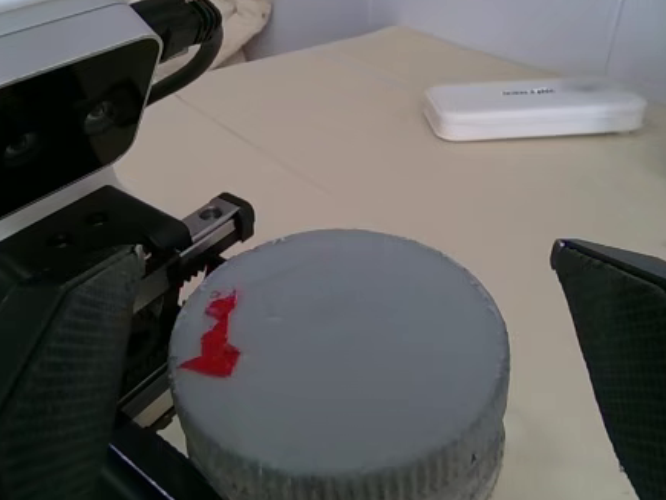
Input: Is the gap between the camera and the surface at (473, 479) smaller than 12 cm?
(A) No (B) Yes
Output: B
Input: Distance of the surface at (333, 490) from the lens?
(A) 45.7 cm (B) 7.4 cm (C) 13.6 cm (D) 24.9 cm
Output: B
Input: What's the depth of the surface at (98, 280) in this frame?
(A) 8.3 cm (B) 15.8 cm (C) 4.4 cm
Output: A
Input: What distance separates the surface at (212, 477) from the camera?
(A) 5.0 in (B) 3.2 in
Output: B
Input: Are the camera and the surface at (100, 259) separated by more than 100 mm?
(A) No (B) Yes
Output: A
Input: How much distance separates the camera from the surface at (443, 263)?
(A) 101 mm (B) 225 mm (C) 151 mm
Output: A
